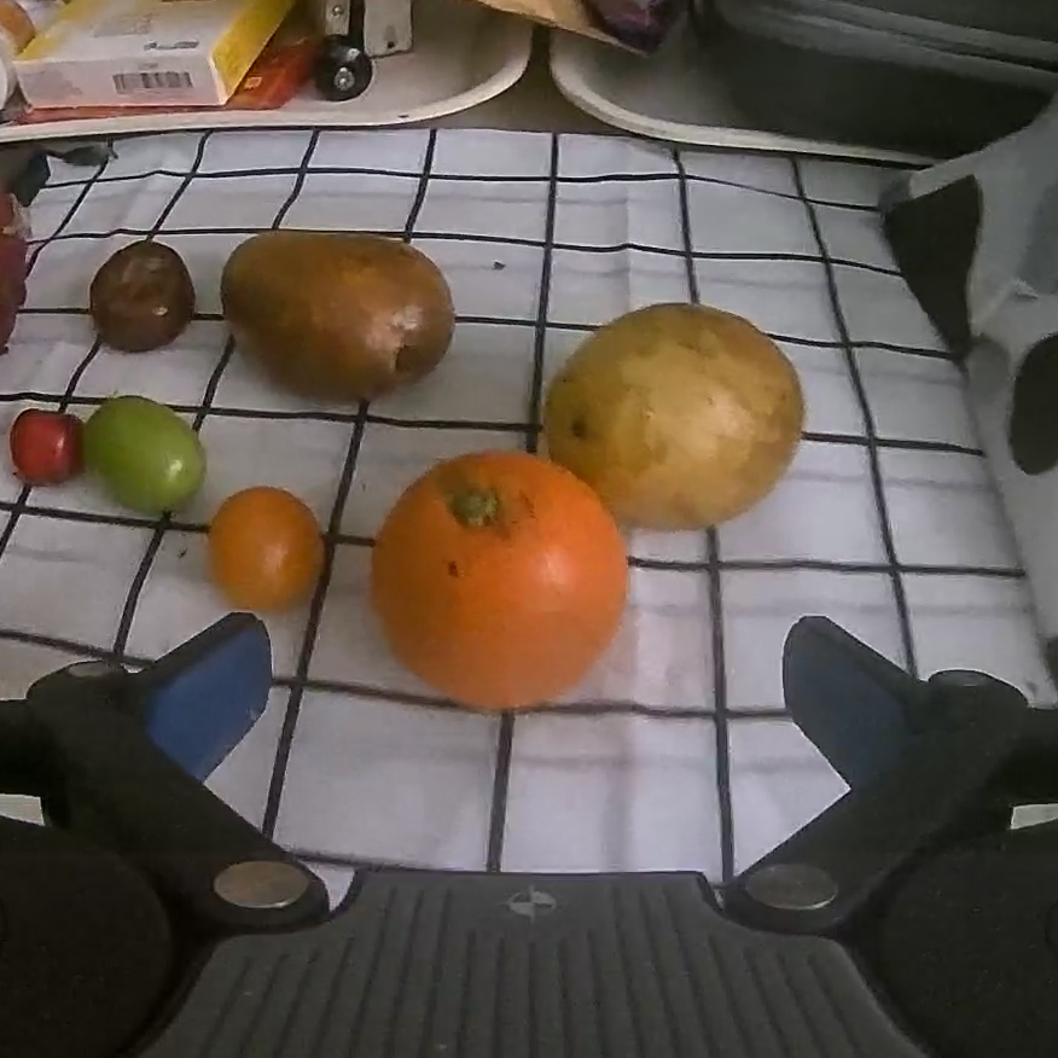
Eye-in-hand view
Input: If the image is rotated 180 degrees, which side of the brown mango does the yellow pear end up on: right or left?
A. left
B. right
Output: A
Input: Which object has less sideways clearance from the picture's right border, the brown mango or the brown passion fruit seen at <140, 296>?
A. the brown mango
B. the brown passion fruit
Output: A
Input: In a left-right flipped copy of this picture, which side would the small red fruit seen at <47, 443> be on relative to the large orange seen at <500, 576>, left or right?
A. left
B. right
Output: B
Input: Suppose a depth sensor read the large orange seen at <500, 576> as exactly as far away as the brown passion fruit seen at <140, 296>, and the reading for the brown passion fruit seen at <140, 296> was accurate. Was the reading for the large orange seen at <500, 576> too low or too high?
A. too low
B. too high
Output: B
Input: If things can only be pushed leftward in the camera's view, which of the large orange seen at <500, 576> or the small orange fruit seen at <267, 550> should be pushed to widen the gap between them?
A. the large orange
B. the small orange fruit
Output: B
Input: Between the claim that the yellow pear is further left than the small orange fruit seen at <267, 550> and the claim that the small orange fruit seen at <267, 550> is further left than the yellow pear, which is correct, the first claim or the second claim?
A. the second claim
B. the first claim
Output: A
